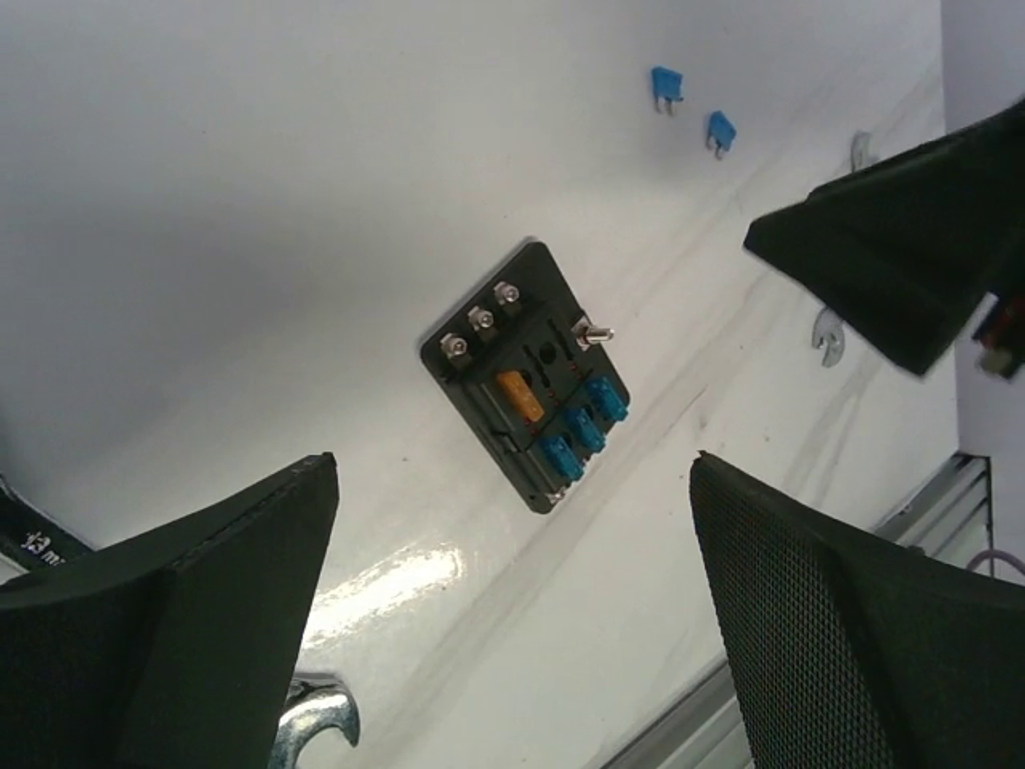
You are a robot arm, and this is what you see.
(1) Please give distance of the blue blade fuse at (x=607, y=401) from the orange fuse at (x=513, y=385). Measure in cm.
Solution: About 4.5 centimetres apart.
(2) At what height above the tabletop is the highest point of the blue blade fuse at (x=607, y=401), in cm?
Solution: It reaches 2.9 centimetres.
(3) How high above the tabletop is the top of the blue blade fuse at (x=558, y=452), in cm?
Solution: It reaches 2.8 centimetres.
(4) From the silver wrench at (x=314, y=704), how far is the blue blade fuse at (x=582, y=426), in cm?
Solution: About 12.6 centimetres.
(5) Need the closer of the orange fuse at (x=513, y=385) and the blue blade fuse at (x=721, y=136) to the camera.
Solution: The orange fuse sits closer.
